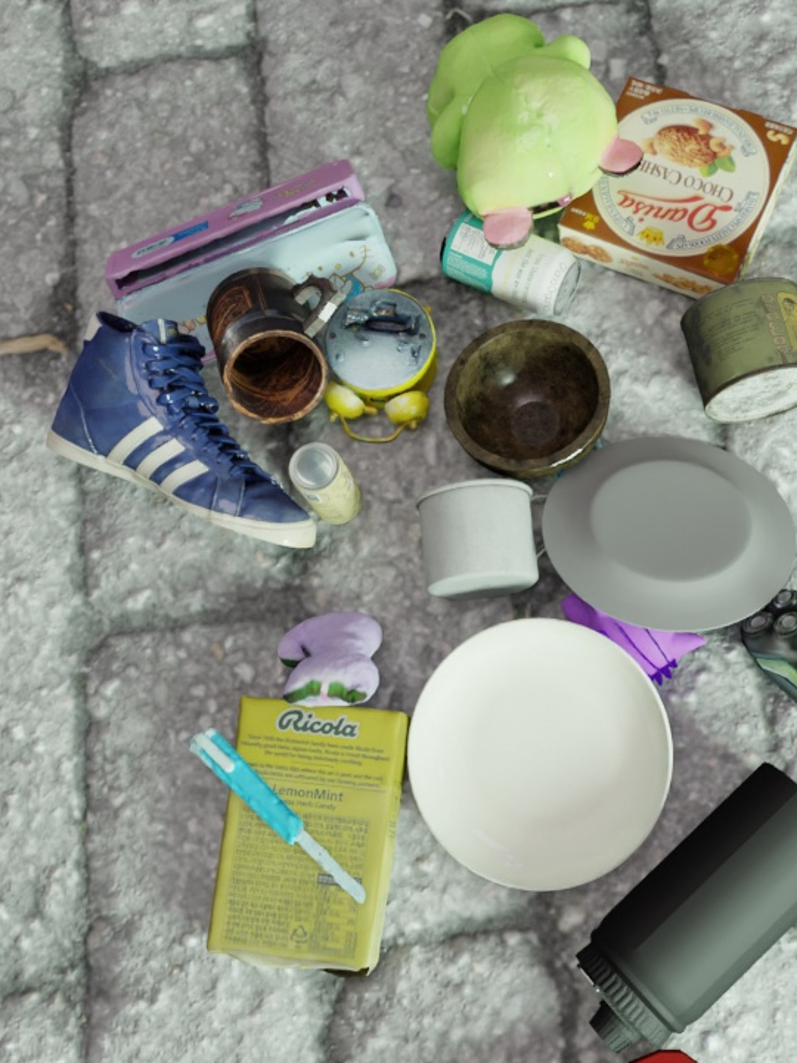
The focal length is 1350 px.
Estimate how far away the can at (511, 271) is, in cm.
103.6
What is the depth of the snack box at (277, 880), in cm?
93.6
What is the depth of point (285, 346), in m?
0.953
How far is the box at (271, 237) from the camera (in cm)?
107.4
